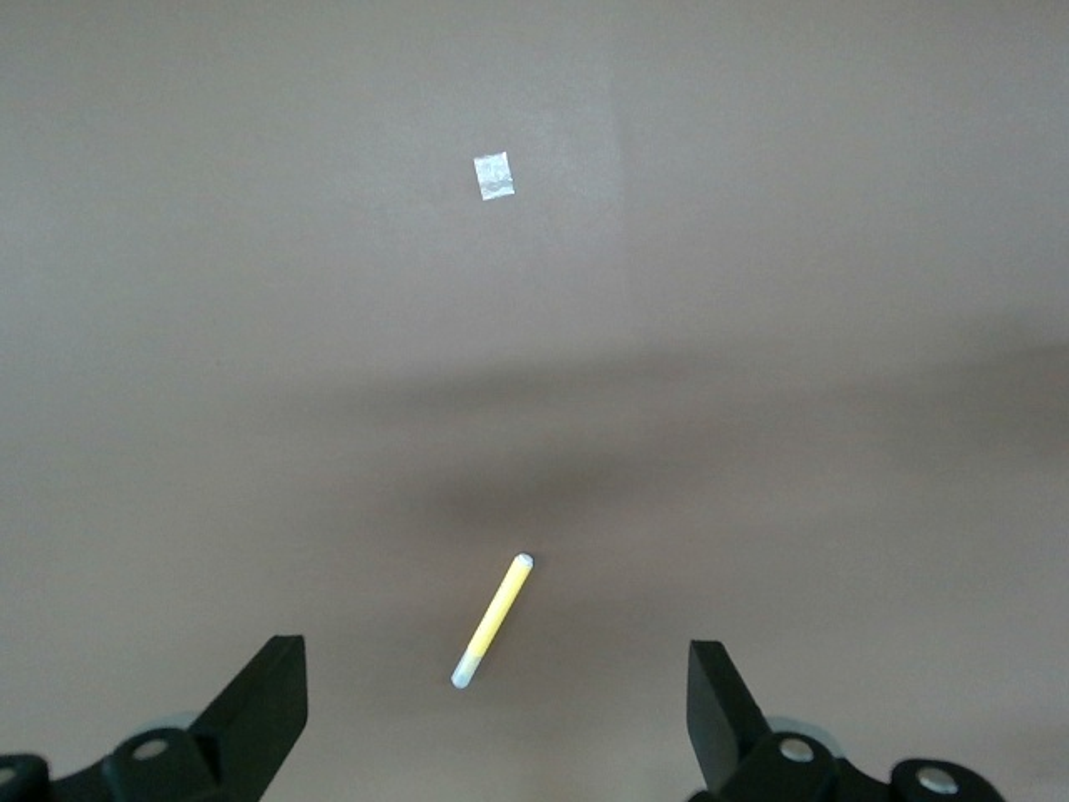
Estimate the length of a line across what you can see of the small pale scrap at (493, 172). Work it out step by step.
Physical span ≈ 2.9 cm
Edge pixels: (489, 156), (499, 197)
Span in pixels = sqrt((499 - 489)^2 + (197 - 156)^2) = 42 px
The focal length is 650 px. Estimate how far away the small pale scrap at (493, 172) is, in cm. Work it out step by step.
Distance = focal length * physical span / span in pixels = 650 * 2.9 / 42 = 44.9 cm
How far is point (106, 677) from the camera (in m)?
0.555
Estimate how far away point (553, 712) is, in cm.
57.3
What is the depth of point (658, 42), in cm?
44.5
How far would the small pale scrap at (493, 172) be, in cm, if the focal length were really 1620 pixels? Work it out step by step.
Distance = focal length * physical span / span in pixels = 1620 * 2.9 / 42 = 111.9 cm
